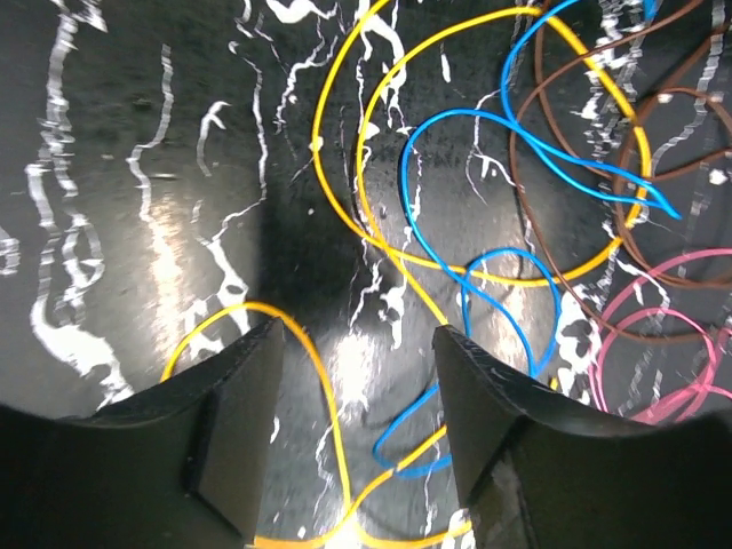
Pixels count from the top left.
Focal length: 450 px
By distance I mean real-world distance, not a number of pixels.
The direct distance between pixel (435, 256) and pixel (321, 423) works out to 8.9 cm.
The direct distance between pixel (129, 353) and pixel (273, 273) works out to 6.5 cm.
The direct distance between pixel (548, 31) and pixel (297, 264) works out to 13.9 cm.
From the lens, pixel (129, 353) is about 17.6 cm away.
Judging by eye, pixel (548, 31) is 17.9 cm from the camera.
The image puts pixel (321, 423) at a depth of 19.8 cm.
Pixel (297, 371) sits 19.0 cm from the camera.
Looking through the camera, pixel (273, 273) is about 18.0 cm away.
